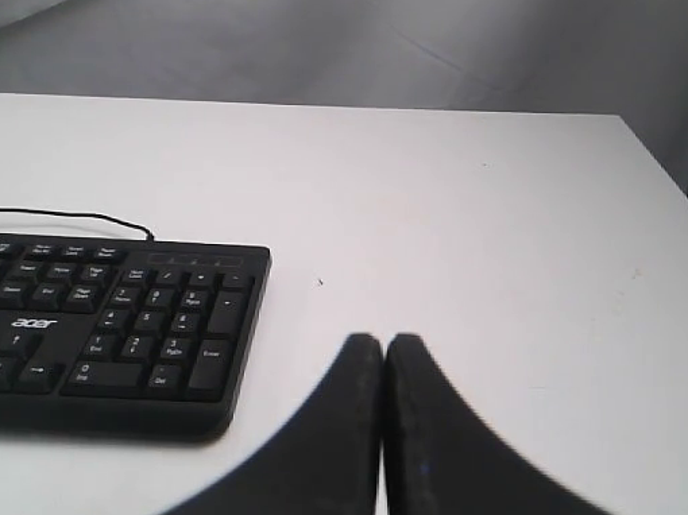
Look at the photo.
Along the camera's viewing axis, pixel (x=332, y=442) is 0.079 meters out.
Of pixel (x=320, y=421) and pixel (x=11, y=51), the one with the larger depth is pixel (x=11, y=51).
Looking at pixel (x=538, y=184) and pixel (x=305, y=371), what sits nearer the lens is pixel (x=305, y=371).
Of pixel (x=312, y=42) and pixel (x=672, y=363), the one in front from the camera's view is pixel (x=672, y=363).
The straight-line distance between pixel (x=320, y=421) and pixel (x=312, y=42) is 0.784 meters.
